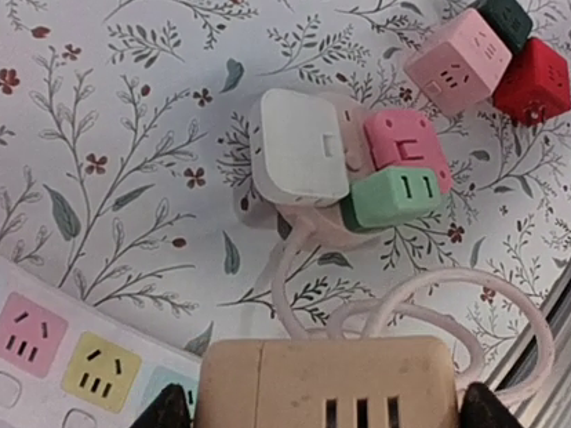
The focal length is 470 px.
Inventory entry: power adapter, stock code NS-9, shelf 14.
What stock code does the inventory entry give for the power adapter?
The stock code for the power adapter is NS-9.
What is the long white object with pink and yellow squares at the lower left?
It looks like a power strip with coloured sockets.
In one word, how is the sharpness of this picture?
Blurry
Kindly provide the distance between the beige cube at (327, 412) and the surface at (174, 98).
9.7 inches
The surface at (127, 293) and the surface at (432, 145): which is further from the camera?
The surface at (432, 145)
Camera-to-beige cube at (327, 412) range?
3.5 inches
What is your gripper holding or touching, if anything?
It appears to be holding a beige, rounded block with dark slots in its front.
The surface at (246, 25) further away than the surface at (315, 387)? Reply YES or NO.
YES
